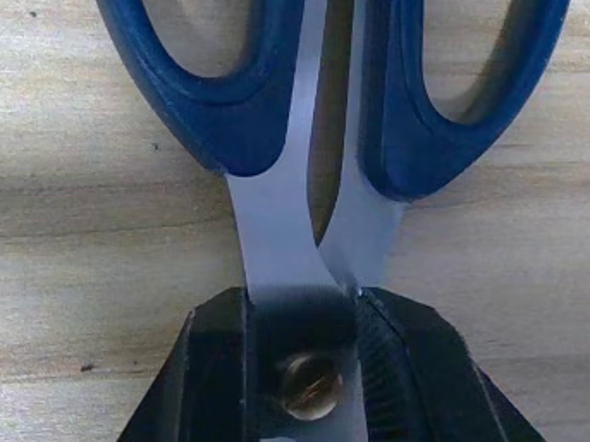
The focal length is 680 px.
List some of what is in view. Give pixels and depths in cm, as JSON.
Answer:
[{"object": "scissors", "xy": [334, 28], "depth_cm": 10.4}]

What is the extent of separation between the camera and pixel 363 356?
0.096m

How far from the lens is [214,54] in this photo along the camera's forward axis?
103mm

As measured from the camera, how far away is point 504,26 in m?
0.118

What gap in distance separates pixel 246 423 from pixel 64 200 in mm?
51

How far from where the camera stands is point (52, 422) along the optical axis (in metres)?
0.099

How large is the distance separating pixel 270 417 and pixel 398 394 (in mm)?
29

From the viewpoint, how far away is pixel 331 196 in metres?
0.104

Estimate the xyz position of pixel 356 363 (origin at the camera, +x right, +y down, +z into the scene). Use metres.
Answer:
(0.009, 0.022, 0.103)

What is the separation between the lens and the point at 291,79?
95 millimetres

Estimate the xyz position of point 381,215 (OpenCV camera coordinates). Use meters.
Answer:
(0.013, -0.001, 0.105)

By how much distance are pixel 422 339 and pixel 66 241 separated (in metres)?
0.055

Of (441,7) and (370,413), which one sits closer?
(370,413)

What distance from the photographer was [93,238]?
101 millimetres

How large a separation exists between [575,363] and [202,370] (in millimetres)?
75

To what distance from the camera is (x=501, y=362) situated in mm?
117

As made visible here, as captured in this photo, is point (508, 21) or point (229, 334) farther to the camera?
point (508, 21)

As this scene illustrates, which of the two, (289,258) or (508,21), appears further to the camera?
(508,21)
